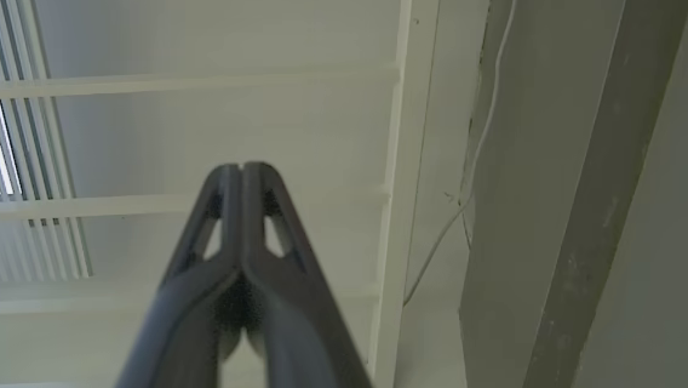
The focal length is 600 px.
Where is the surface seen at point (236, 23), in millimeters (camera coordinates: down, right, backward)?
(-285, -176, -964)

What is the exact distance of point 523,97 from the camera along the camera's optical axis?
0.825m

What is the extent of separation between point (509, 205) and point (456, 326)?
0.370 meters

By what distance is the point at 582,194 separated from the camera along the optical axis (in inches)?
31.72

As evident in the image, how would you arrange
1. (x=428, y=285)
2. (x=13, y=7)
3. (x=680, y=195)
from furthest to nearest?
(x=428, y=285) > (x=13, y=7) > (x=680, y=195)

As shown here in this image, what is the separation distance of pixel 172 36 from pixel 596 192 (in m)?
0.662

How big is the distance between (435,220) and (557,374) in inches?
12.76

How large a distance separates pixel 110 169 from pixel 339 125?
44.2 cm

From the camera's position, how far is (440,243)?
1.172m

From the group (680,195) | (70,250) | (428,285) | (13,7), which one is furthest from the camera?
(428,285)

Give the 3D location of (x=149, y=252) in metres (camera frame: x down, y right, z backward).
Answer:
(0.116, -0.367, -1.100)

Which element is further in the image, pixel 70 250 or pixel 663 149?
pixel 70 250

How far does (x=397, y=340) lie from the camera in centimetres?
109.1

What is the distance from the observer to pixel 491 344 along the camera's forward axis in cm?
100.6

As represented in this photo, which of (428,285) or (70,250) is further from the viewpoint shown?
(428,285)

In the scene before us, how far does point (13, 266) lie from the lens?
1.018 m

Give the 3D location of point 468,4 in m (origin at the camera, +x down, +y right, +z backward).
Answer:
(-0.294, 0.191, -0.947)

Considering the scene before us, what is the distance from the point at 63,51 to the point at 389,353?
77.1 cm

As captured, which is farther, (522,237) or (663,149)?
(522,237)

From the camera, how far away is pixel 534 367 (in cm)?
100.9

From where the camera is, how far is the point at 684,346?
0.717 metres

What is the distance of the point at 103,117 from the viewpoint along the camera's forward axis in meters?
1.006

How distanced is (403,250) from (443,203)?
193mm
